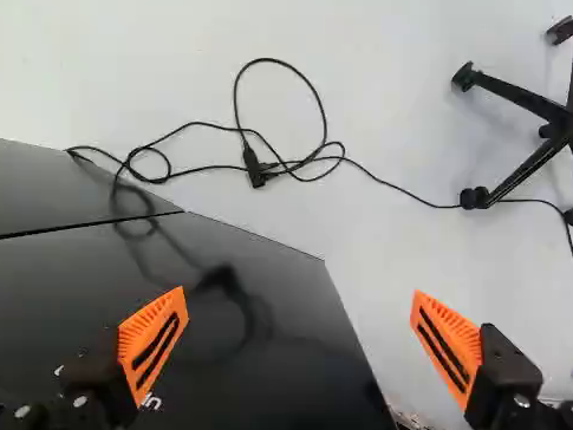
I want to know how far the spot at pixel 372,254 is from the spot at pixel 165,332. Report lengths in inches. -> 33.9 inches
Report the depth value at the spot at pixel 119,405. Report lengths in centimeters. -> 11.2 centimeters
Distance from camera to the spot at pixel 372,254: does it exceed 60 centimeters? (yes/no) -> yes
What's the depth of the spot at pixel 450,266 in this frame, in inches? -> 36.6 inches
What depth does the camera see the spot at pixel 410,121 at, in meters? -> 0.911 meters
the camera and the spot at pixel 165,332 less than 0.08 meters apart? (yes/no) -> no
